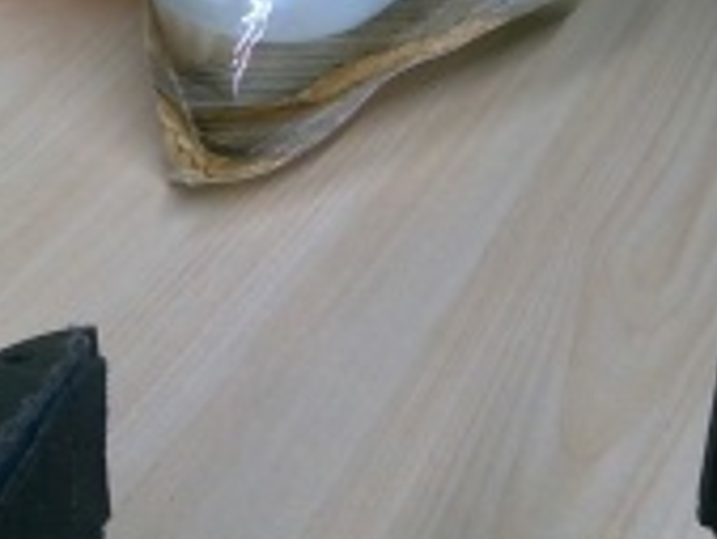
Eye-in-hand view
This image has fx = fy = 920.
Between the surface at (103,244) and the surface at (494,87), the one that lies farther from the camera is the surface at (494,87).
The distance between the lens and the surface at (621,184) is 23 cm.
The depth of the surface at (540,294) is 20 cm.
